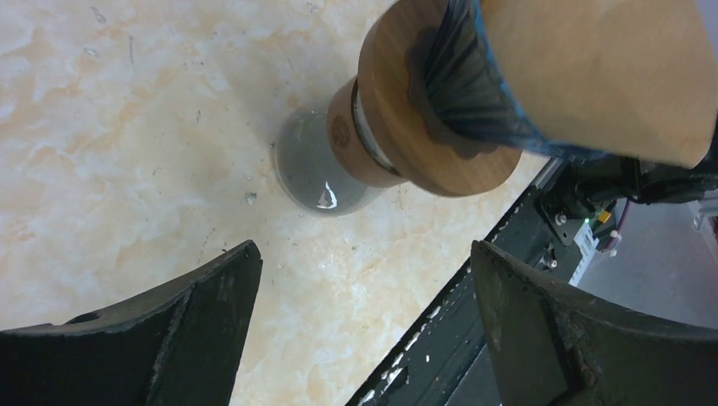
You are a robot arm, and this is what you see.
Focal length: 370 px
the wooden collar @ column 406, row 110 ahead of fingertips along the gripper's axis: 49 mm
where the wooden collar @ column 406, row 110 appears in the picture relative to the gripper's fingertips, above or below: Above
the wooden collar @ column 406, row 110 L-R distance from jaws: Right by 18 mm
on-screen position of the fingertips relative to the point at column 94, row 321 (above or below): Above
